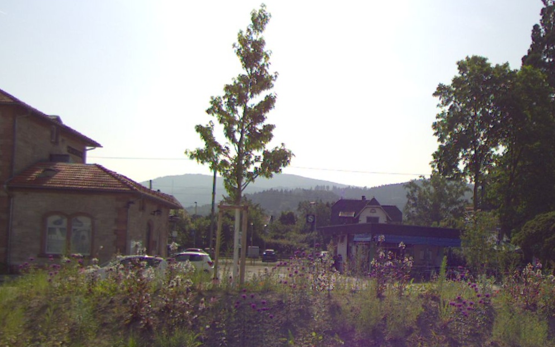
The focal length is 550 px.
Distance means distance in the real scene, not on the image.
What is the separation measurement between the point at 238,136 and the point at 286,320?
7.12 meters

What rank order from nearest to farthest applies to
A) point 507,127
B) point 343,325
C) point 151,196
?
point 343,325, point 151,196, point 507,127

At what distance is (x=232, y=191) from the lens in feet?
42.8

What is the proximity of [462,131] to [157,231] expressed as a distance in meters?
23.7

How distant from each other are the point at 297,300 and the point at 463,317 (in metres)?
2.19

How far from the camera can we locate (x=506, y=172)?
141 ft

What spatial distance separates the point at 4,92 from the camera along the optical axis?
31.4 m

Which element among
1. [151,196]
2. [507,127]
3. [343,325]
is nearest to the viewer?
[343,325]

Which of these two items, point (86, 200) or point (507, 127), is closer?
point (86, 200)

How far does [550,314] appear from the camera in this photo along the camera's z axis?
7619mm

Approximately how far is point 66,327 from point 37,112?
95.3 ft

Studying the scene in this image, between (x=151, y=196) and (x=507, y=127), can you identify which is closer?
(x=151, y=196)

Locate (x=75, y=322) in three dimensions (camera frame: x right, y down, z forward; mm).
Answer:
(-2530, 1828, 7195)

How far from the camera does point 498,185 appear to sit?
135 ft

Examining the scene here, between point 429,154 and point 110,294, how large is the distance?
38930 mm

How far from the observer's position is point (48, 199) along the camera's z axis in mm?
31151

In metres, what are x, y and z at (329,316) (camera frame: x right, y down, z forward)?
(0.68, 1.78, 6.99)

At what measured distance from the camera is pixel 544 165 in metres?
38.9

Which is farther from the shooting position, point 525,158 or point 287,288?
point 525,158

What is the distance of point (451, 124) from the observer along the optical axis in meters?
44.3

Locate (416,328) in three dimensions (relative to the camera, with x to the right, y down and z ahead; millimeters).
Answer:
(1734, 1842, 6550)

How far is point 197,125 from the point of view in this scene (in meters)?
13.1

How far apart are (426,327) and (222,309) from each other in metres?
2.63
